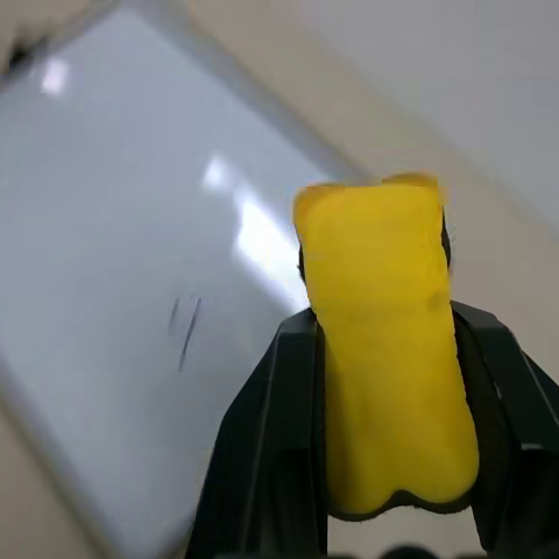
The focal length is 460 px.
the eraser at <386, 351> how wide
Report lengths in cm. Just the number.
2.3
what depth is the eraser at <386, 351> at
Report lengths in cm. Just the number.
7.6
Okay, and how long is the eraser at <386, 351>, in cm? Just the number.
5.4
